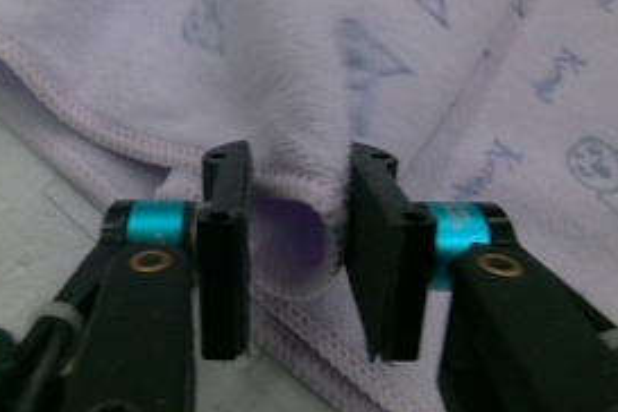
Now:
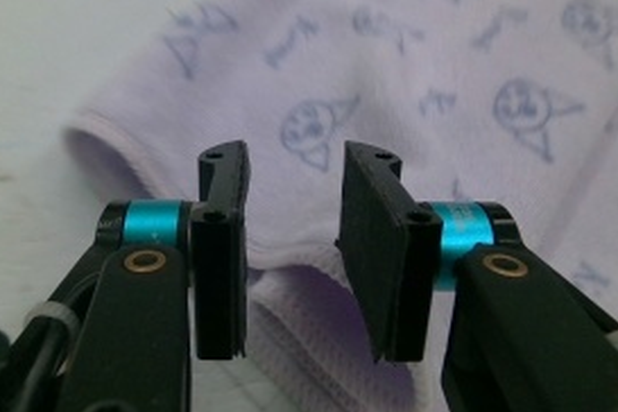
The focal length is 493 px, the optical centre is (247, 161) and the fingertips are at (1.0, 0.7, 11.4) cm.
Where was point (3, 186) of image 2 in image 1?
out of view
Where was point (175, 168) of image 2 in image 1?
[71, 79]
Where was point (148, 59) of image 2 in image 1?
out of view
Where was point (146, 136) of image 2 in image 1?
[32, 44]
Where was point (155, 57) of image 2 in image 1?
out of view
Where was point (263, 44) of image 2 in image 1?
out of view
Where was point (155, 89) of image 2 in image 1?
out of view
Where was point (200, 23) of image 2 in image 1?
out of view
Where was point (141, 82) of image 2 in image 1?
out of view
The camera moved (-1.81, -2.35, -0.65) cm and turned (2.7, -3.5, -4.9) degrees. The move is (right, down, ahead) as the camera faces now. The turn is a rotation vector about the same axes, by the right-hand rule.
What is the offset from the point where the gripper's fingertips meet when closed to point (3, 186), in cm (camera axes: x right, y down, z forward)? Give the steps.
Match in image 1: out of view, so can't triangulate
Depth by eye ≈ 14.9 cm
Right of the camera = (x − centre x) × depth ÷ focal length = (3 − 247) × 14.9 ÷ 493 = -7.4 cm
Down from the camera = (y − centre y) × depth ÷ focal length = (186 − 161) × 14.9 ÷ 493 = 0.8 cm
Offset = (right, down, depth) − fingertips = (-7.4, 0.8, 14.9) − (1.0, 0.7, 11.4) = (-8.4, 0.1, 3.5) cm
Between the fingers? no
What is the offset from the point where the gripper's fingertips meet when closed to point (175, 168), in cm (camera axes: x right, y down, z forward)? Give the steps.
Match in image 1: (71, 79)
Lens distortion: small
With the camera's turn undone = (71, 79) rotated by (-2.7, 3.5, 4.9) degrees = (112, 91)
Parallax in y = 91 − 168 = -77 px
Pixels from centre = 91 − 161 = -70 px
Depth = (focal length × move down − pixels from centre × move ahead) ÷ parallax = (493 × (-2.35) − (-70) × (-0.65)) ÷ (-77) = (-1158.55 − 45.5) ÷ (-77) = -1204.05 ÷ (-77) = 15.6 cm
Right of the camera = (x − centre x) × depth ÷ focal length = (175 − 247) × 15.6 ÷ 493 = -2.3 cm
Down from the camera = (y − centre y) × depth ÷ focal length = (168 − 161) × 15.6 ÷ 493 = 0.2 cm
Offset = (right, down, depth) − fingertips = (-2.3, 0.2, 15.6) − (1.0, 0.7, 11.4) = (-3.3, -0.5, 4.2) cm
Between the fingers? no
